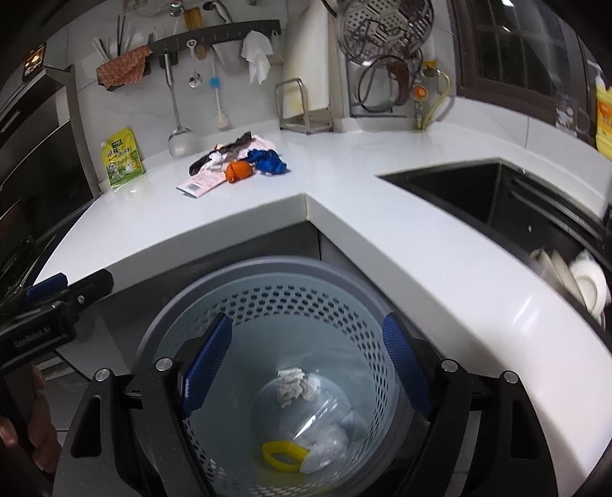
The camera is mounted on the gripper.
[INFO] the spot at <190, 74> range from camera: 48 centimetres
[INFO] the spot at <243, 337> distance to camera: 32 centimetres
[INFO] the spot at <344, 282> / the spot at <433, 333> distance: 11 centimetres
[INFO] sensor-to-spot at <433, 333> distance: 13 centimetres
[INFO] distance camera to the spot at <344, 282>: 24 centimetres
